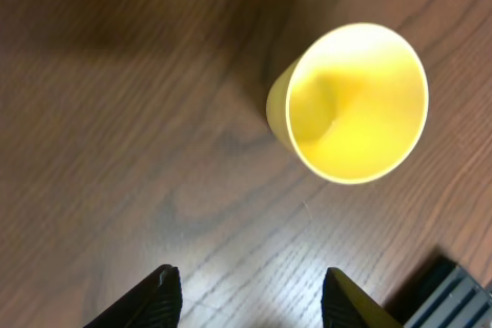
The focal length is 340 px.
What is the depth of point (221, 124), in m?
0.240
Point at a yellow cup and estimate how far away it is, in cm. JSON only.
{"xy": [347, 101], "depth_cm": 23.8}
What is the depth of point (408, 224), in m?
0.277
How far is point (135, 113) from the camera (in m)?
0.229
